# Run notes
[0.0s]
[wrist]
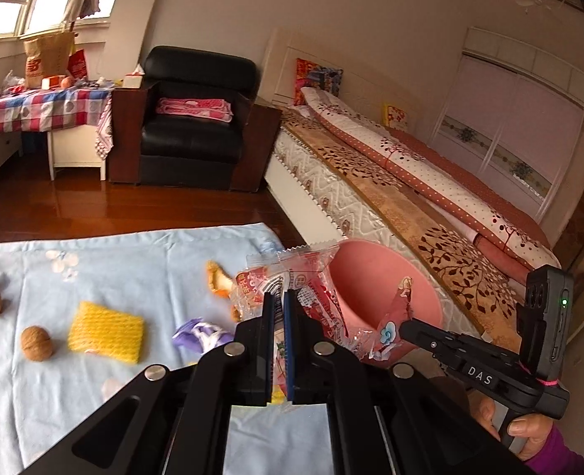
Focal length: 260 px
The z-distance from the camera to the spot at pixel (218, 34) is 4.4 ft.
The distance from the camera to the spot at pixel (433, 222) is 2.4 ft.
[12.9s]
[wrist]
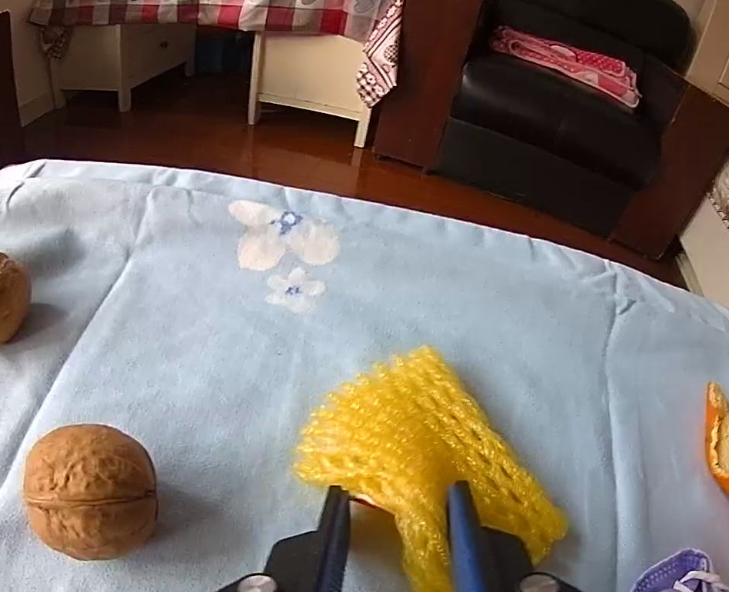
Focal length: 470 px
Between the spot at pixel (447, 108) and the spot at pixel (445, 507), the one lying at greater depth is the spot at pixel (447, 108).
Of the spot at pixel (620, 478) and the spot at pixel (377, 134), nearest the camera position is the spot at pixel (620, 478).
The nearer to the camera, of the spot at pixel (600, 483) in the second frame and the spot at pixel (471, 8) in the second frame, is the spot at pixel (600, 483) in the second frame.
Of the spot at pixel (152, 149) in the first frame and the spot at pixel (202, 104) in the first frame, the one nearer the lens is the spot at pixel (152, 149) in the first frame.
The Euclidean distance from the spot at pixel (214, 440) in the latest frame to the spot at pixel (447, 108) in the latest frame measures 3.9 ft.
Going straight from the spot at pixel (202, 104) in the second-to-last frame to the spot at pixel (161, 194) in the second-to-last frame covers 2.1 ft.
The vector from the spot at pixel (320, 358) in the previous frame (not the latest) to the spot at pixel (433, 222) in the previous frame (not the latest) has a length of 2.6 ft.
